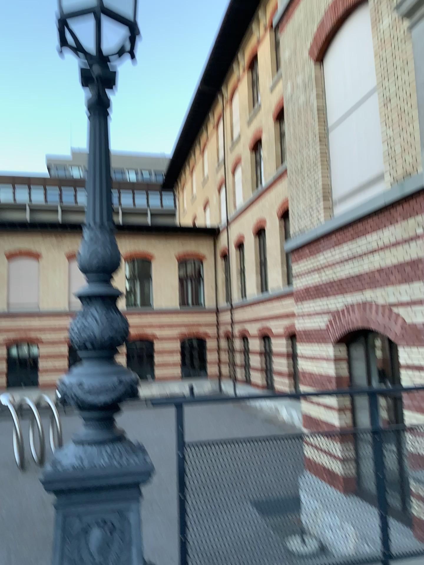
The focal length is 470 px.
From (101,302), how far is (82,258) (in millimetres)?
266

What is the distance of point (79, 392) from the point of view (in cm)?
212

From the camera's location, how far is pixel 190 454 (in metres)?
2.33

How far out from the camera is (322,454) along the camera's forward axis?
251 centimetres

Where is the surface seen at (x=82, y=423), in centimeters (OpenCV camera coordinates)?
(-60, 68, 216)

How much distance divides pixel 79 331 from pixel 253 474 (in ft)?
3.74

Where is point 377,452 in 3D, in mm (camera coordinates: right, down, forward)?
(900, 951, 2529)

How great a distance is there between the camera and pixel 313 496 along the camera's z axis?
2.45 meters

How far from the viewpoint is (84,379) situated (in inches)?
83.8

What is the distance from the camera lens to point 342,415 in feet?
8.38

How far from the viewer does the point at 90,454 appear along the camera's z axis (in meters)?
2.07

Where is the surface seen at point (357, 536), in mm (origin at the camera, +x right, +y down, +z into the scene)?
(762, 1351, 2432)

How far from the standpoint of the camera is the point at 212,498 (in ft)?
7.59

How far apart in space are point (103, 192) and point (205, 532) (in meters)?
1.74

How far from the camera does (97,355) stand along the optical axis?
2188 mm

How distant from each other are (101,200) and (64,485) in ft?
4.35
